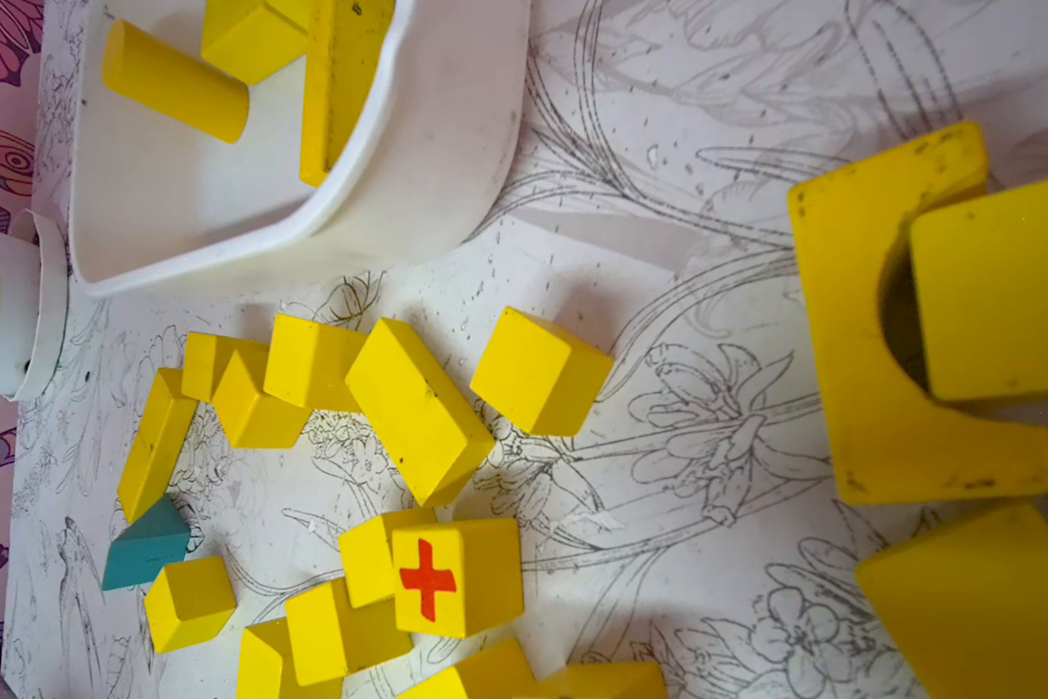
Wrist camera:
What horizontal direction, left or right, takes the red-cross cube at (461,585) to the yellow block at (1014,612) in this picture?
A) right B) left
A
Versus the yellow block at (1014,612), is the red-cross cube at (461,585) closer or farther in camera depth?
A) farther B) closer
A
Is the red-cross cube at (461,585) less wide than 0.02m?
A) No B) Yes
A
